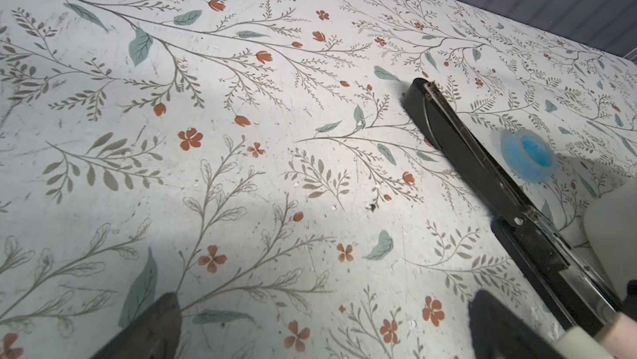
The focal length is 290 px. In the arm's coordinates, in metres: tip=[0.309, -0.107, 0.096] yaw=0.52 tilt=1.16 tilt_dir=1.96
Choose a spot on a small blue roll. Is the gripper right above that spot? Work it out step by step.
Small blue roll: pixel (528, 154)
Where the gripper would land: (274, 342)
Error right in the image ~ 0.236 m
Error up in the image ~ 0.152 m
Image right, in the arm's axes = (cos(yaw), sin(yaw)) = (cos(0.52), sin(0.52)) = (0.868, 0.497)
Image up, in the arm's axes = (-sin(yaw), cos(yaw)) = (-0.497, 0.868)
Move = error right * image right + error up * image up = 0.236 * (0.868, 0.497) + 0.152 * (-0.497, 0.868) = (0.129, 0.249) m
New position = tip + move = (0.309, -0.107) + (0.129, 0.249) = (0.438, 0.142) m
Distance to move = sqrt(0.129**2 + 0.249**2) = 0.280 m
Lined up (within 0.02 m)? 0.280 >= 0.02, so no
